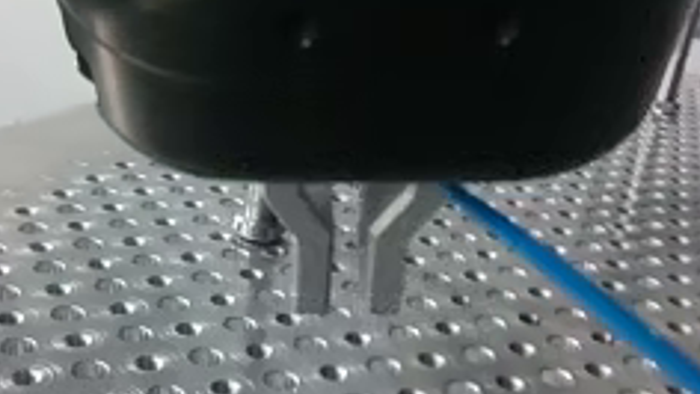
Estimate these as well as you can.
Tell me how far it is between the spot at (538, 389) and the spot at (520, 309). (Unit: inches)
That's roughly 1.7 in.
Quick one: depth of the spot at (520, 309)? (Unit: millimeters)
Its depth is about 267 mm.
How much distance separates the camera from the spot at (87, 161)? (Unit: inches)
Maybe 13.3 in.
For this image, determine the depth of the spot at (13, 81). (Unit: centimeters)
Close to 144.4 cm.
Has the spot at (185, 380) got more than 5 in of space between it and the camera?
yes
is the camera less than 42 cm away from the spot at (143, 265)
yes
